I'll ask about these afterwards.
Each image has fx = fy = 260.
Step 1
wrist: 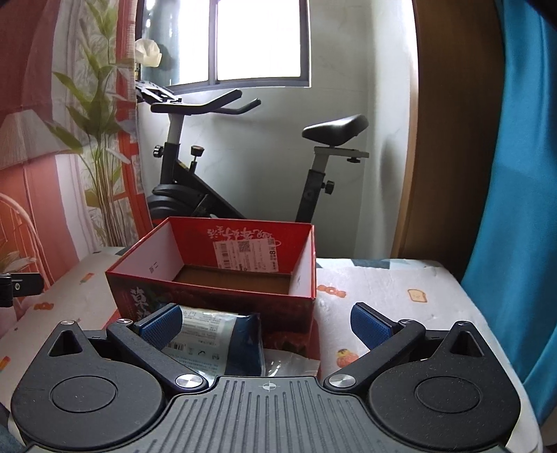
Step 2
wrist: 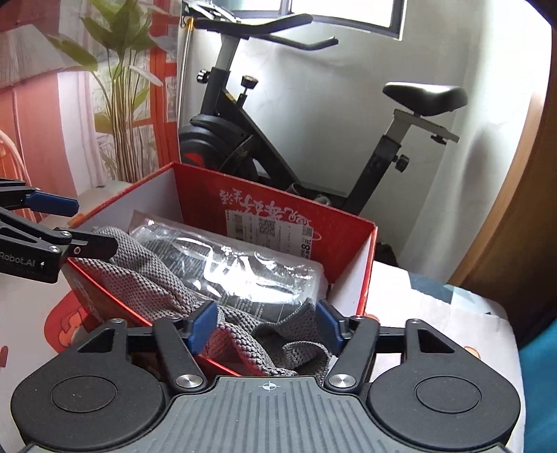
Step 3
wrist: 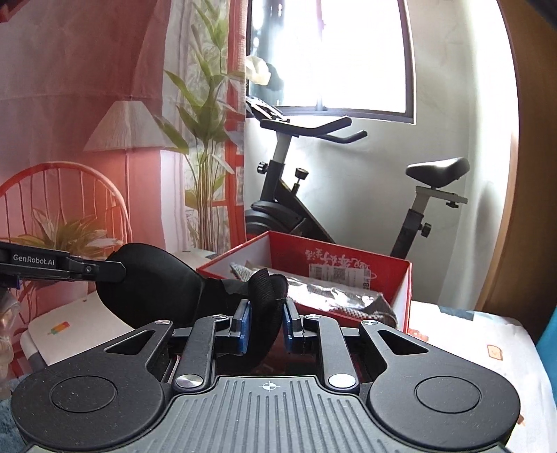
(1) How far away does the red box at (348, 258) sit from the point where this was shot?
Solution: That's 48.8 cm.
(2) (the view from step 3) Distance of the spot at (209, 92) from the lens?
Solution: It's 71.3 cm away.
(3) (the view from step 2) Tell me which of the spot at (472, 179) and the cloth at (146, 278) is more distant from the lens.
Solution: The spot at (472, 179) is farther.
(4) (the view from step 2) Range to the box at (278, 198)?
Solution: I'd say 32.6 cm.
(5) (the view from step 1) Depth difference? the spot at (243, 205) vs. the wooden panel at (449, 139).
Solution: by 81.5 cm
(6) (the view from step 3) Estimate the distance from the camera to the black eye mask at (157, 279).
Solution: The black eye mask at (157, 279) sits about 20.3 cm away.
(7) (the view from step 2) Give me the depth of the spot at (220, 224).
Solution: 38.8 cm.
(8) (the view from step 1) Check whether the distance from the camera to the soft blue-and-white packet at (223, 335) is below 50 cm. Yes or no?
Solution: yes
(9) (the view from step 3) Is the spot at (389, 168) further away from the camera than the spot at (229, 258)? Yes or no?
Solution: yes
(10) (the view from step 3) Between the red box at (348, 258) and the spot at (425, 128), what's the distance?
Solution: They're about 89.4 cm apart.
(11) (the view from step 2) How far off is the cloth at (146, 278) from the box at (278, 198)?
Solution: Around 18.5 cm.
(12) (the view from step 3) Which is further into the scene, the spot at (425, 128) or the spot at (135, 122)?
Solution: My answer is the spot at (425, 128).
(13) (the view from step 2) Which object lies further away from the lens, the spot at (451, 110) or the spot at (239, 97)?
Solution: The spot at (239, 97) lies farther out.
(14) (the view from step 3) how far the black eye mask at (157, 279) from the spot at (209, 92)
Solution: That's roughly 72.5 cm.
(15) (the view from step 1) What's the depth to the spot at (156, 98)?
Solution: Roughly 78.5 cm from the viewpoint.
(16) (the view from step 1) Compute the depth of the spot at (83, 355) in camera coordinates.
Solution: Around 6.2 cm.
